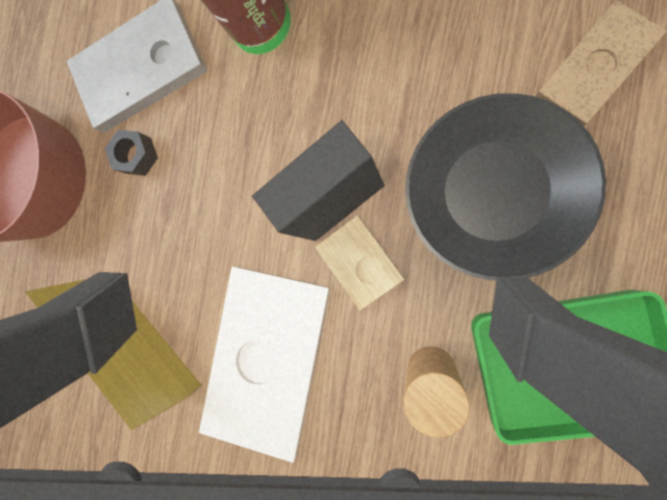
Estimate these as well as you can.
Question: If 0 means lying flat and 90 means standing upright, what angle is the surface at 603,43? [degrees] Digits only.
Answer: 1

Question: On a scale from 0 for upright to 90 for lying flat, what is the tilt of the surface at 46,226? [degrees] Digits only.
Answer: 8

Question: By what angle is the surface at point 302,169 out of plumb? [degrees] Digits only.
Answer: 90

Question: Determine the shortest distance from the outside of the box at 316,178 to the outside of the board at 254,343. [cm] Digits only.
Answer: 3.8

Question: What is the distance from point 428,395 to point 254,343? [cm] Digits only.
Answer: 17.5

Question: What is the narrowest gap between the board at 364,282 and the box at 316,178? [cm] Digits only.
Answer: 0.5

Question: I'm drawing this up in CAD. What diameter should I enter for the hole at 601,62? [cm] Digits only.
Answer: 2.2

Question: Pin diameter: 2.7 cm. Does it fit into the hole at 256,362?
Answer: Yes.

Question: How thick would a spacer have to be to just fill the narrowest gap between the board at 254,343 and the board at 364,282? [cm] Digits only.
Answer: 1.1

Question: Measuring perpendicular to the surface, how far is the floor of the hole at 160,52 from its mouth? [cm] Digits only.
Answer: 0.8

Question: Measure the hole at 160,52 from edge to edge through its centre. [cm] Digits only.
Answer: 2.3

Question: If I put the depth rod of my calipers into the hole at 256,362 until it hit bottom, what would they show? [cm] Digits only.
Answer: 0.7

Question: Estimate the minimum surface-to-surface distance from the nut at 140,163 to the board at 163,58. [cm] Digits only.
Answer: 1.8

